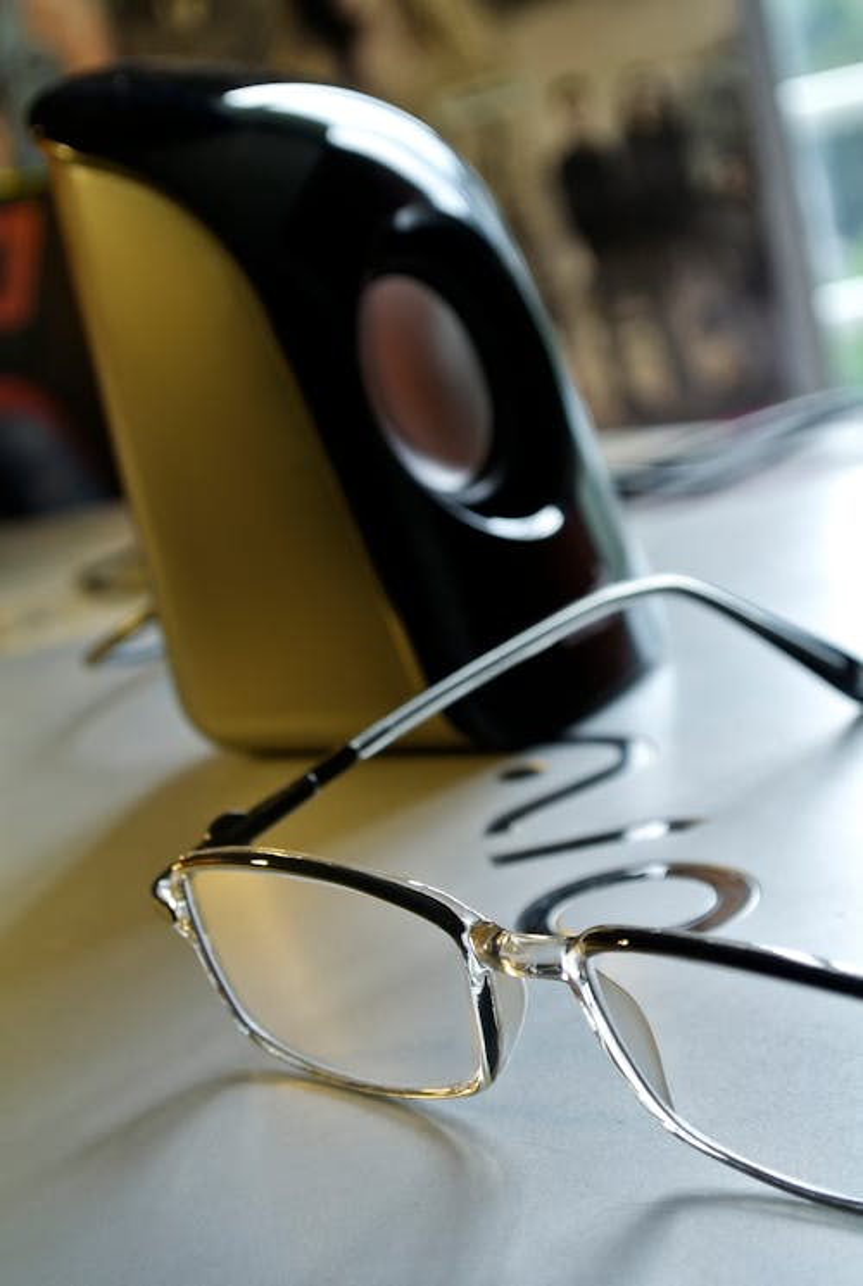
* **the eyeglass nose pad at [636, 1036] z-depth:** 33.2 cm
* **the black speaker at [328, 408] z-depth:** 46.6 cm
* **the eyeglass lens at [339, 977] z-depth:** 39.2 cm
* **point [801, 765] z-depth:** 43.6 cm
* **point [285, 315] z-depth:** 46.6 cm
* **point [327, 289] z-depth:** 46.8 cm
